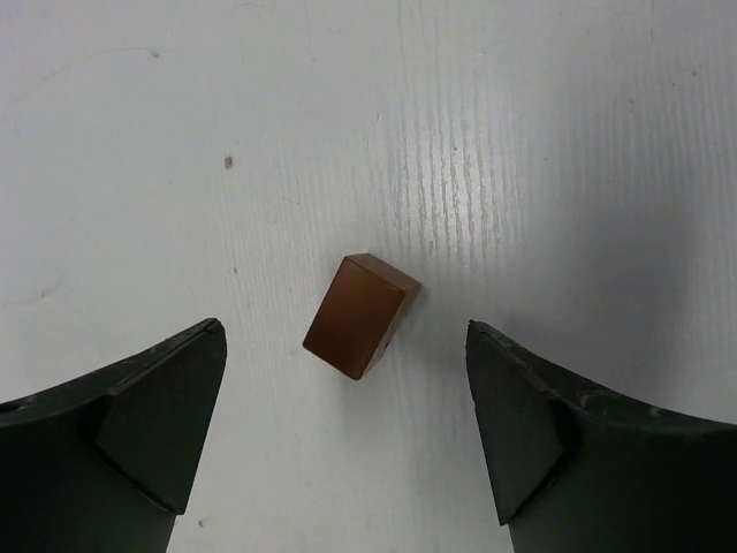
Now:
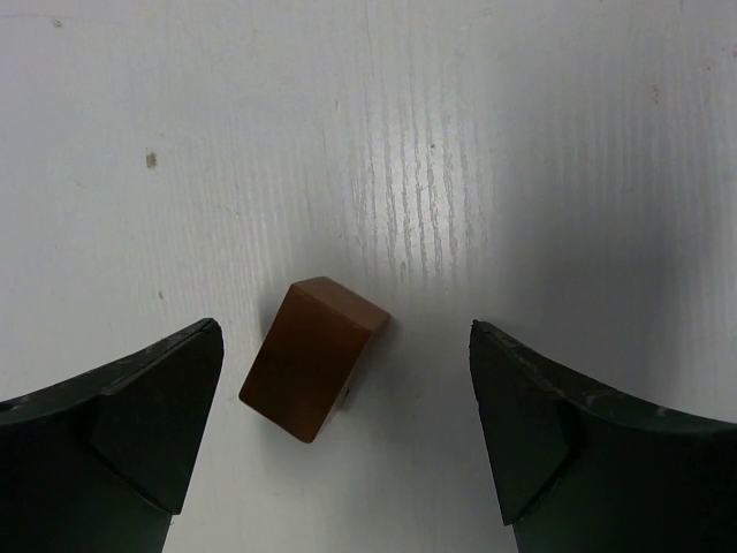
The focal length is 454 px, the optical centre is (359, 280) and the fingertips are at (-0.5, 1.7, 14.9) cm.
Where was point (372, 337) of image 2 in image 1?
[404, 301]
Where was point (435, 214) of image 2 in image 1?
[457, 203]
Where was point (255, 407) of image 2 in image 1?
[316, 350]
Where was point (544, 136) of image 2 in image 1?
[544, 139]
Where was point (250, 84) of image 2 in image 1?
[309, 100]
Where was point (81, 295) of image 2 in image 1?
[170, 271]
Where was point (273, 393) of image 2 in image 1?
[328, 343]
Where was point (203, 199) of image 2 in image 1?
[270, 193]
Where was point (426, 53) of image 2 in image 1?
[450, 75]
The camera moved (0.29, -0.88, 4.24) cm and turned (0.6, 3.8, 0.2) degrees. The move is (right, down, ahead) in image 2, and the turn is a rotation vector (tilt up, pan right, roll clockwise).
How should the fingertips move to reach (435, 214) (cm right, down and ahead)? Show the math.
Match in image 1: (457, 203)
Lens distortion: small
With the camera's turn undone = (457, 203) rotated by (-0.6, -3.8, -0.2) degrees = (425, 208)
Shift in x = 425 - 435 = -10 px
Pixels from centre = 425 - 359 = 66 px
Depth = (focal length × move right - pixels from centre × move ahead) / shift = (454 × 0.29 - 66 × 4.24) / (-10) = (131.66 - 279.84) / (-10) = -148.18 / (-10) = 14.8 cm
Right of the camera = (x - centre x) × depth / focal length = (435 - 359) × 14.8 / 454 = 2.5 cm
Down from the camera = (y - centre y) × depth / focal length = (214 - 280) × 14.8 / 454 = -2.2 cm
From the fingertips = (right, down, depth) - fingertips = (2.5, -2.2, 14.8) - (-0.5, 1.7, 14.9) = (3.0, -3.9, -0.1) cm
Would the fingertips close on that exact spot? no
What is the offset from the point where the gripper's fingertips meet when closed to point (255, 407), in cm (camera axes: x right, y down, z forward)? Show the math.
Match in image 1: (316, 350)
Lens distortion: small
With the camera's turn undone = (316, 350) rotated by (-0.6, -3.8, -0.2) degrees = (286, 356)
Shift in y = 356 - 407 = -51 px
Pixels from centre = 356 - 280 = 76 px
Depth = (focal length × move down - pixels from centre × move ahead) / shift = (454 × (-0.88) - 76 × 4.24) / (-51) = (-399.52 - 322.24) / (-51) = -721.76 / (-51) = 14.2 cm
Right of the camera = (x - centre x) × depth / focal length = (255 - 359) × 14.2 / 454 = -3.3 cm
Down from the camera = (y - centre y) × depth / focal length = (407 - 280) × 14.2 / 454 = 4.0 cm
From the fingertips = (right, down, depth) - fingertips = (-3.3, 4.0, 14.2) - (-0.5, 1.7, 14.9) = (-2.8, 2.3, -0.7) cm
Would the fingertips close on that exact spot? maybe
